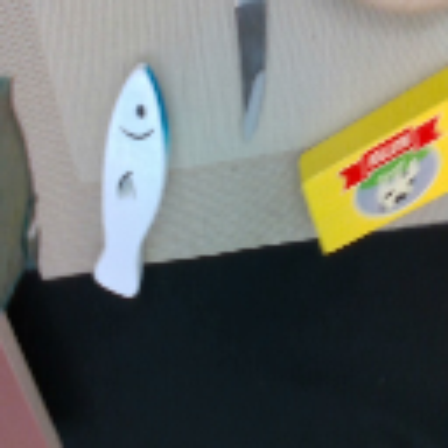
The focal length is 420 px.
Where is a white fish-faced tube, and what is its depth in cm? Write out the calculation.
Position in the image: (134, 155)
Edges: (102, 179), (162, 184)
Apparent size = √((162 - 102)² + (184 - 179)²) = 60 px
Real size ≈ 3.0 cm
Distance = focal length × real size / apparent size = 420 × 3.0 / 60 = 21.0 cm
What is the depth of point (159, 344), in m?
0.27
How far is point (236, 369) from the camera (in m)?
0.28
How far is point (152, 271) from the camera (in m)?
0.25
